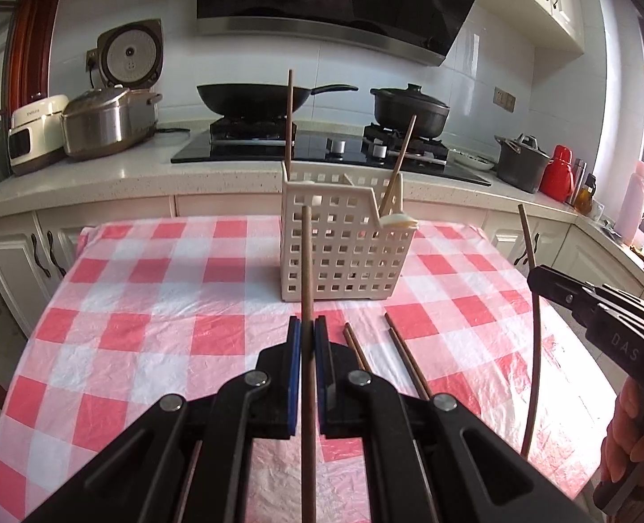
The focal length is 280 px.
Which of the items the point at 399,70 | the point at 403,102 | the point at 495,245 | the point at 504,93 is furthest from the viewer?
the point at 504,93

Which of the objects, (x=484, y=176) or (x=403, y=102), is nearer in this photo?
(x=403, y=102)

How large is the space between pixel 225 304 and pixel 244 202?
23.6 cm

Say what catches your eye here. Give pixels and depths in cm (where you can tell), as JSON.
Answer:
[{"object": "red flask", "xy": [556, 178]}, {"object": "brown wooden chopstick", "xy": [307, 267]}, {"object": "black wok", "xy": [255, 98], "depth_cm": 53.7}, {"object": "white perforated basket", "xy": [335, 249], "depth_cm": 28.9}, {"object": "pale spoon", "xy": [396, 221], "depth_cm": 27.0}, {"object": "black pot", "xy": [410, 107], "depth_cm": 63.1}]

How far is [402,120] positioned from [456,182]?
0.765 feet

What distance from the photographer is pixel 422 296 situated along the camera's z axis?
1.192ft

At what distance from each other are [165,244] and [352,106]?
880 mm

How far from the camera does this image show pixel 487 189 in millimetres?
606

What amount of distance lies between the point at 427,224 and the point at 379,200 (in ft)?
0.911

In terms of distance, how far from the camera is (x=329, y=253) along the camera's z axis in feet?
0.954

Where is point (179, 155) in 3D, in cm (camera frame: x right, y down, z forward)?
(-28.4, -21.4, 47.3)

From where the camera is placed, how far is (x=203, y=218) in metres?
0.471

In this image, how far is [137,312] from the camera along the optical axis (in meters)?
0.268

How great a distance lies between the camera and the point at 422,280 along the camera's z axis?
39.6 centimetres

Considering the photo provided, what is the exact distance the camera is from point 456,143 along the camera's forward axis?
1.118 metres

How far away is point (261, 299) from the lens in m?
0.321

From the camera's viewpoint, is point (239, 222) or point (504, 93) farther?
point (504, 93)

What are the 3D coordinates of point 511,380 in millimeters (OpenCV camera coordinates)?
(227, 141, 249)
